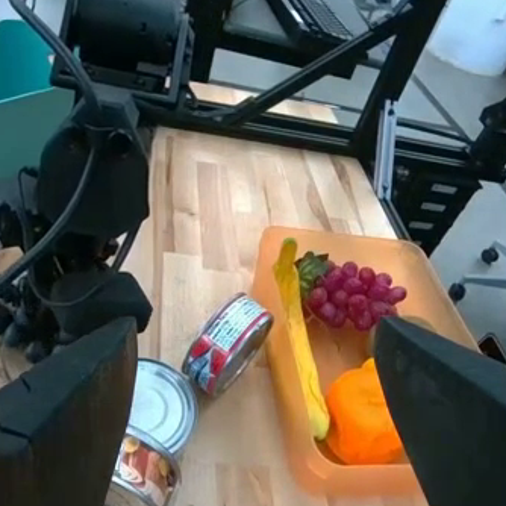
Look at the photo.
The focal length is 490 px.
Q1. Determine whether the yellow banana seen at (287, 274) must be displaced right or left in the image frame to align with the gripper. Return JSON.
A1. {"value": "left"}

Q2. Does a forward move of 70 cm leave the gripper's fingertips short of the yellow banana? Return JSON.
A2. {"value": false}

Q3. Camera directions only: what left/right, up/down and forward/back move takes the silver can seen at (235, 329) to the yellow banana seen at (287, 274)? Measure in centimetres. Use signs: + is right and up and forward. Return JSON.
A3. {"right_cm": 5.2, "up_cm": 3.8, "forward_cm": 7.9}

